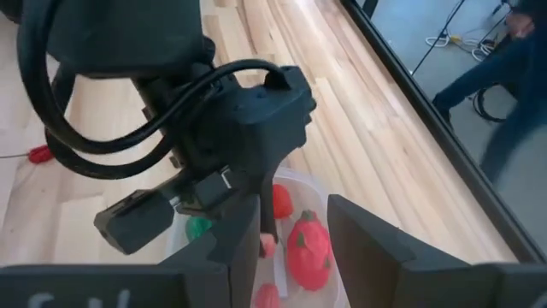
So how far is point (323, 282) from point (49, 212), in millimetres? 300 millimetres
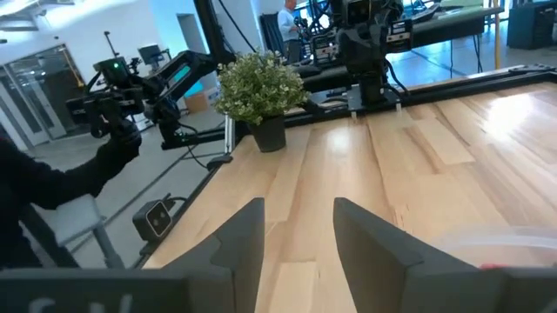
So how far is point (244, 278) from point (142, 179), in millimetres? 3371 millimetres
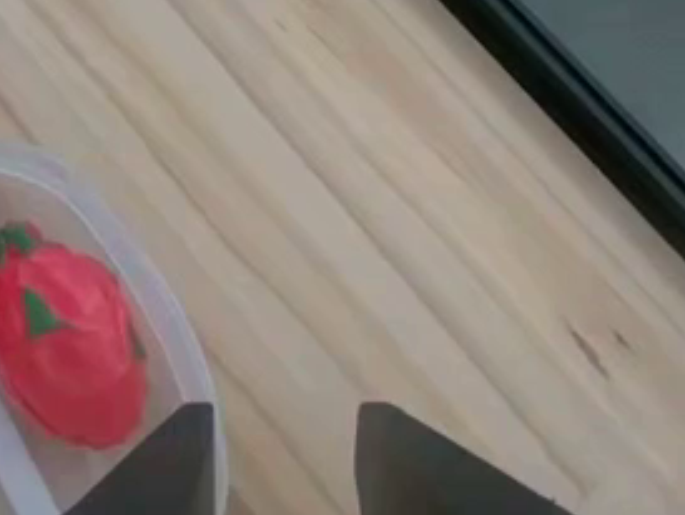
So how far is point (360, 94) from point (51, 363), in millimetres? 213 millimetres
